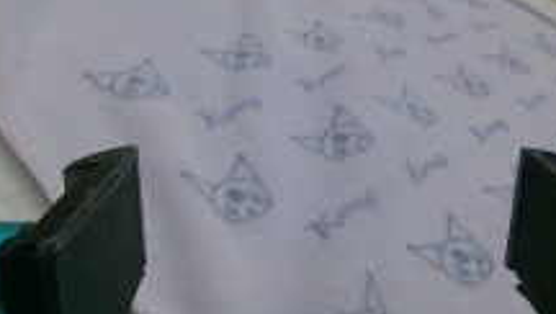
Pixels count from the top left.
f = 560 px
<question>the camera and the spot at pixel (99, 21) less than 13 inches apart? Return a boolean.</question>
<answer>true</answer>
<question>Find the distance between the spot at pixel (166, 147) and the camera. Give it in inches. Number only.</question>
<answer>7.4</answer>
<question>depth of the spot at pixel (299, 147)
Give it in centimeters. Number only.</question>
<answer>20.7</answer>
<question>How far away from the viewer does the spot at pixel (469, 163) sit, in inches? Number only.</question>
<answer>9.1</answer>
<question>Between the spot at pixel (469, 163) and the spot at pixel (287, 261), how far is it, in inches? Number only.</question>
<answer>4.1</answer>
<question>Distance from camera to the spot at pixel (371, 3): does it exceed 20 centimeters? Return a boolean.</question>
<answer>true</answer>
